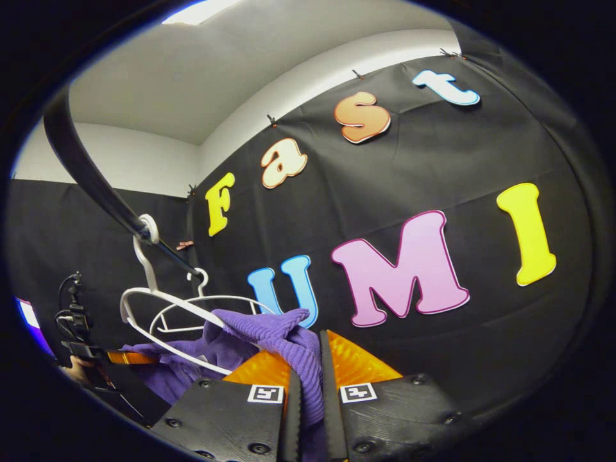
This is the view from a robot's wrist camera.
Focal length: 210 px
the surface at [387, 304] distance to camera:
47.7 centimetres
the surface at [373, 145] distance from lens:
58.2 centimetres
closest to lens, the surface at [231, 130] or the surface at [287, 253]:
the surface at [287, 253]
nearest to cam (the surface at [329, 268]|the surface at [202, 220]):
the surface at [329, 268]
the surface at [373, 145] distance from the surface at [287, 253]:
50.3 centimetres
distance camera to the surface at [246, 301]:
83.1 centimetres
